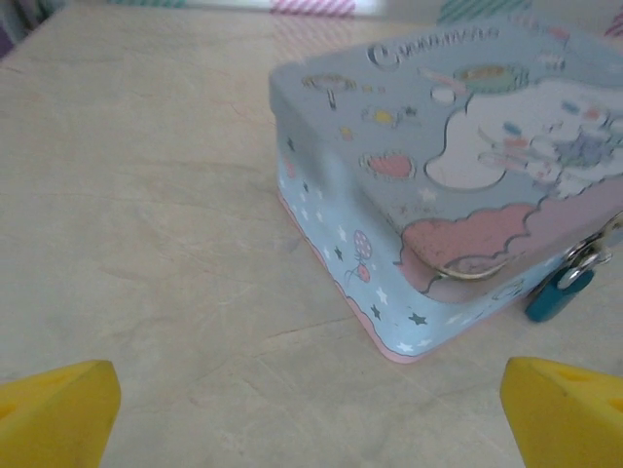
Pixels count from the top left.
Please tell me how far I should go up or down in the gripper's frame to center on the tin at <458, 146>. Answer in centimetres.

up by 4.0 centimetres

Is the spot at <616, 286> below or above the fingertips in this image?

above

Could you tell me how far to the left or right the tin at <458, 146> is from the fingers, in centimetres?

right by 5.6 centimetres

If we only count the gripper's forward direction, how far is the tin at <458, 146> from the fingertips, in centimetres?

7.3 centimetres

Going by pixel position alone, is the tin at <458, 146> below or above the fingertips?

above

